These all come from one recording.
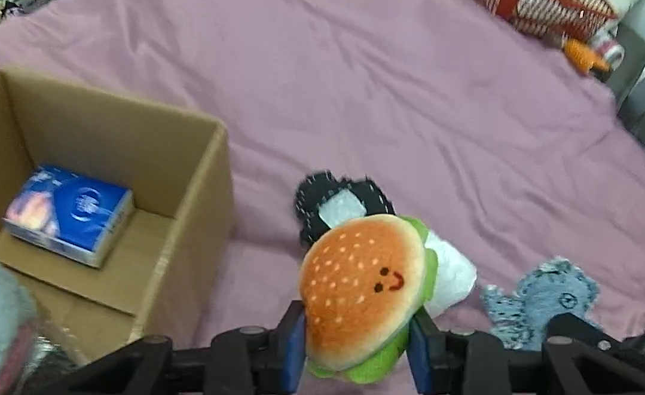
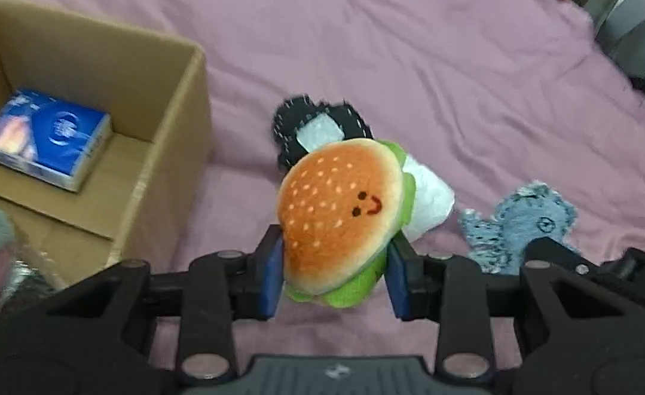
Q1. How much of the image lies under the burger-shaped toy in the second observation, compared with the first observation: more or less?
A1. More.

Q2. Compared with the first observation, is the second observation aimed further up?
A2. No.

